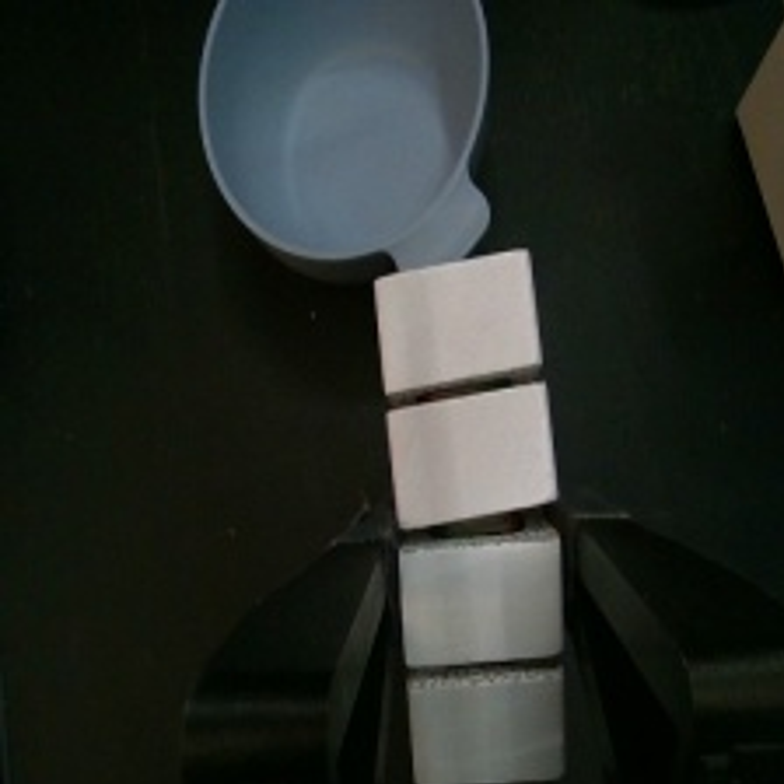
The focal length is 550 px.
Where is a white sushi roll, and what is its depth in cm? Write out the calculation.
Position in the image: (467, 439)
Endpoints: (392, 470), (551, 443)
Size in the image = √((551 - 392)² + (470 - 443)²) = 161 px
True size ≈ 3.3 cm
Distance = focal length × true size / size in the image = 550 × 3.3 / 161 = 11.3 cm
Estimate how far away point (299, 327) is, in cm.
25.8
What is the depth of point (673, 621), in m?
0.081
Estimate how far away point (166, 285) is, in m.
0.269
